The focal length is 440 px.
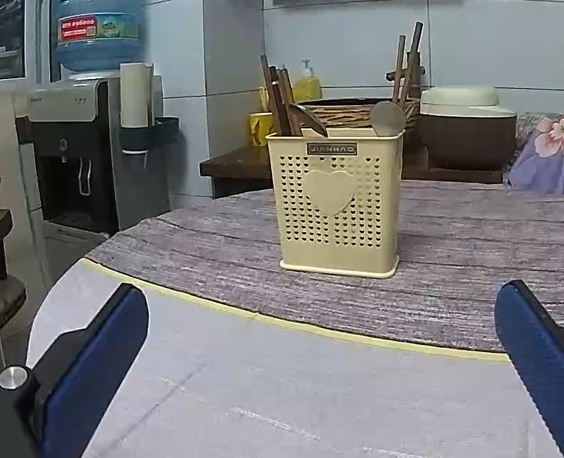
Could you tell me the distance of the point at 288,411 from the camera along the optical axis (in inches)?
11.05

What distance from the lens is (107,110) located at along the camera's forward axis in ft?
3.344

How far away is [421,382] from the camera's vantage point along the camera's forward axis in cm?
29.2

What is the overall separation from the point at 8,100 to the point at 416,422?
1291mm

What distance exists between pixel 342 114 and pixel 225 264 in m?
0.621

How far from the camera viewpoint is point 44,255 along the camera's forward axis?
4.056 feet

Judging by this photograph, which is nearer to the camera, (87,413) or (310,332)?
(87,413)

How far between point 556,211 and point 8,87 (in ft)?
4.609

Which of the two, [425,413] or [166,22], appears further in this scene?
[166,22]

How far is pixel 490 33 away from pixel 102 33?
1.171 metres

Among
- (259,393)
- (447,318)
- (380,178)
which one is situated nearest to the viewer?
(259,393)

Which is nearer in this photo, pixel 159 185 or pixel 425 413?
pixel 425 413

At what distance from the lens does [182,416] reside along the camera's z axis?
0.278 m

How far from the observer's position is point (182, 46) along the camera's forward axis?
114.9 cm

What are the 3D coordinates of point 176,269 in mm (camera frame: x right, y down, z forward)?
(-126, 51, 510)

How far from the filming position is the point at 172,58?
1174mm

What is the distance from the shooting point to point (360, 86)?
4.537ft

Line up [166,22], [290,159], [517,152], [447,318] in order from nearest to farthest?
[447,318] → [290,159] → [517,152] → [166,22]

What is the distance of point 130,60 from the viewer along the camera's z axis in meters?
1.143

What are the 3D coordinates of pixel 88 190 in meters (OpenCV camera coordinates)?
(-0.536, -0.089, 1.117)

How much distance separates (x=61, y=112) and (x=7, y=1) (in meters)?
0.467

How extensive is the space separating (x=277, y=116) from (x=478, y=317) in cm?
31.4

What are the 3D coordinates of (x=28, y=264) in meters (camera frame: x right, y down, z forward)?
(-0.789, 0.137, 1.190)
